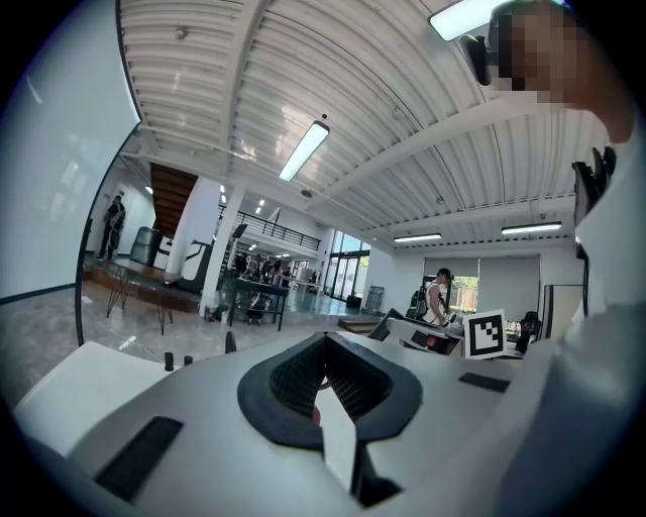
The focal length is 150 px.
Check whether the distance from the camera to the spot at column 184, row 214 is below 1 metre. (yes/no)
no
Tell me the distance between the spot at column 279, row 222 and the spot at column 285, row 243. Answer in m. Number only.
0.75
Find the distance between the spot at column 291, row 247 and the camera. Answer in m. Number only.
5.07
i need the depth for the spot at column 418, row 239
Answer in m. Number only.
3.15
